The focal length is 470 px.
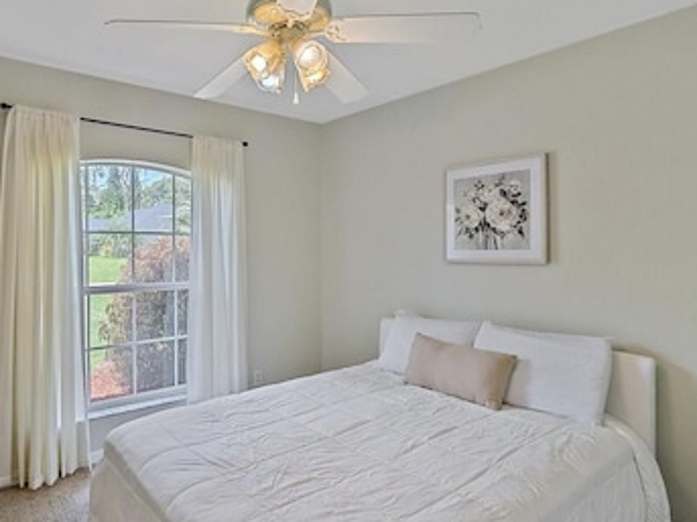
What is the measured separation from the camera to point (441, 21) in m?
1.74

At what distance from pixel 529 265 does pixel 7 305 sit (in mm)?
3127

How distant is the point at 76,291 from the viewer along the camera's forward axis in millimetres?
2680

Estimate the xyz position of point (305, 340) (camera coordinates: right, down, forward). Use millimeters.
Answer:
(-447, 705, 4248)

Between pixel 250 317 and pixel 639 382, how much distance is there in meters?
2.49

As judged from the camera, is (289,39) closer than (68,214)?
Yes

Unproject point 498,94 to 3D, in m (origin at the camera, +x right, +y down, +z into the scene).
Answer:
(0.89, -1.07, 3.21)

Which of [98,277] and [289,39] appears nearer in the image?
[289,39]

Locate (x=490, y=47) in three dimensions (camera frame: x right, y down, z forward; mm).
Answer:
(760, -1233, 2867)

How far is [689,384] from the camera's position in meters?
2.68

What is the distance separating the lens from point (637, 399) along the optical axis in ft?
8.82

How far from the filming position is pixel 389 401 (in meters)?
2.70

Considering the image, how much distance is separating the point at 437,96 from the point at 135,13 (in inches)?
85.4

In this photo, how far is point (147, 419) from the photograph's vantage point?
214 centimetres

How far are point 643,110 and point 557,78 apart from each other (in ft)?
1.56

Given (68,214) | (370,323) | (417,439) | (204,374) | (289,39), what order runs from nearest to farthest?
(289,39) → (417,439) → (68,214) → (204,374) → (370,323)

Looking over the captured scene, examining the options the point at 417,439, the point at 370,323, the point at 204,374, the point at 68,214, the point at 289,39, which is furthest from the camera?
the point at 370,323

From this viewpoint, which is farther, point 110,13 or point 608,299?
point 608,299

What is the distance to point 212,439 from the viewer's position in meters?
2.00

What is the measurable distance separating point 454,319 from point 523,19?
6.15ft

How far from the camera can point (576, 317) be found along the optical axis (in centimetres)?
299

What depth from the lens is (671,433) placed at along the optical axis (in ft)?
8.93

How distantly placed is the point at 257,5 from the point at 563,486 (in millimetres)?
2121
